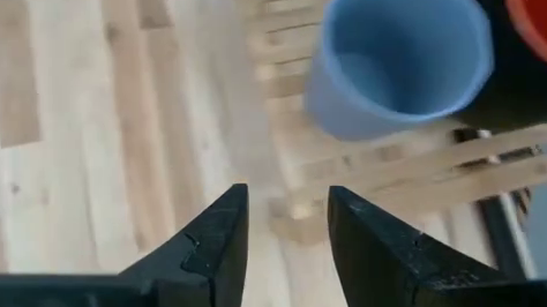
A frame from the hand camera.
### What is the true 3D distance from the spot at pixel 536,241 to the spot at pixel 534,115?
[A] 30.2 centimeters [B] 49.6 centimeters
[A]

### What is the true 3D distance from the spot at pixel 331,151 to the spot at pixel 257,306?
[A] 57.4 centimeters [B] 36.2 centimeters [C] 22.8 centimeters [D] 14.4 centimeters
[C]

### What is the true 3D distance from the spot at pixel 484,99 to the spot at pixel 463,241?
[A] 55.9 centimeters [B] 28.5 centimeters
[B]

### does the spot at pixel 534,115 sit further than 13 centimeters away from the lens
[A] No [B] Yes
[B]

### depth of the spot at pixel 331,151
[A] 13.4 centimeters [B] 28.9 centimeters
[B]

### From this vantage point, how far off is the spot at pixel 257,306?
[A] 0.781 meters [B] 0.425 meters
[B]

